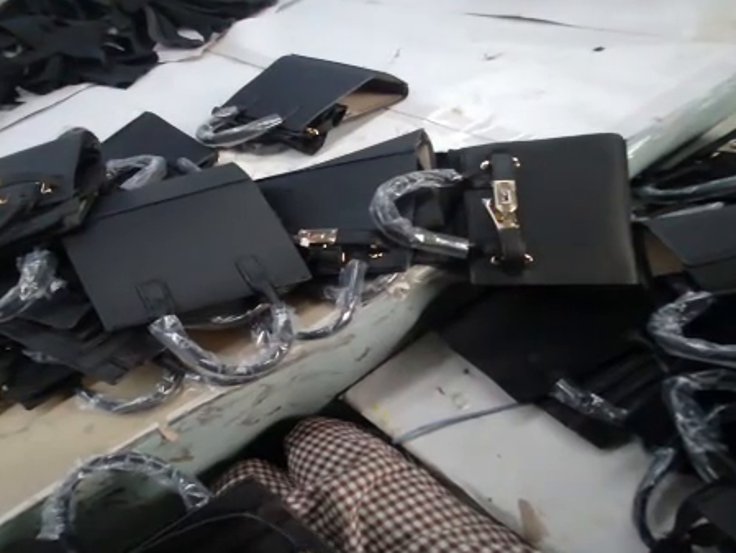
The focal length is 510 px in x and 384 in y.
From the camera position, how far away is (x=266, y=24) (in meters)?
1.05

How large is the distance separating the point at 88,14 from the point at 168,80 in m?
0.38

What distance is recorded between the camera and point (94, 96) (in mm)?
972

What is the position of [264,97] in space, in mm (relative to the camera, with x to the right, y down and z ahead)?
(-151, -331, 739)

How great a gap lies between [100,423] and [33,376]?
0.10 m

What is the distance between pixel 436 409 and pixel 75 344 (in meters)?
0.36

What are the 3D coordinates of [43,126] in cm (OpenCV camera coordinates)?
(-59.3, -35.8, 89.9)

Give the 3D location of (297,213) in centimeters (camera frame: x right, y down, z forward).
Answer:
(-7.5, -8.3, 52.5)

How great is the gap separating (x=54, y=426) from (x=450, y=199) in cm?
46.3

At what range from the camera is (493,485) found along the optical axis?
0.46 m

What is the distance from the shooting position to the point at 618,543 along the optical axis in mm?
418

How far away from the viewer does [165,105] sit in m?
0.84

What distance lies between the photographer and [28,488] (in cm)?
38.5

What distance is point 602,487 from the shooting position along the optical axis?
45.4 cm

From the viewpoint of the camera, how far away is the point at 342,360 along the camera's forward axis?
50.7 cm

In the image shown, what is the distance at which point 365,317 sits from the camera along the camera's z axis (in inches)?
18.47

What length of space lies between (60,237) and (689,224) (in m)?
0.56
